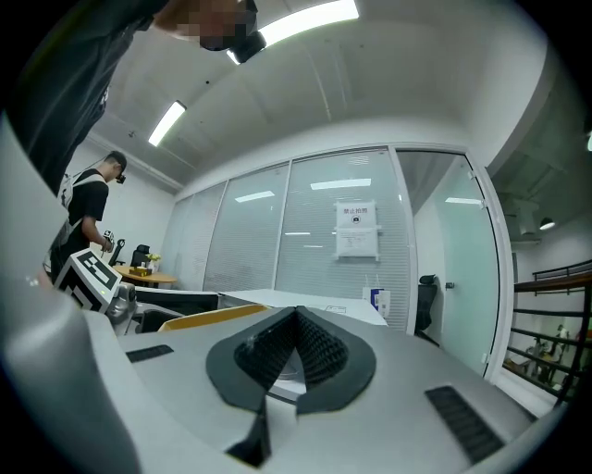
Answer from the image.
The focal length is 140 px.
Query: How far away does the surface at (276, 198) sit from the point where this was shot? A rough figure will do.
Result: 1.5 m
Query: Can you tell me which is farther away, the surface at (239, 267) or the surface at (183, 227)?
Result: the surface at (183, 227)
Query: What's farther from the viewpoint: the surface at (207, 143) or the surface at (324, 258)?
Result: the surface at (207, 143)
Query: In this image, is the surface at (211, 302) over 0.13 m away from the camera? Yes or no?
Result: yes
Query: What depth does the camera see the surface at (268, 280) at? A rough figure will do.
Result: 1.2 m
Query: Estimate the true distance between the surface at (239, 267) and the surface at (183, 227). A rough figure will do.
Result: 1.8 m
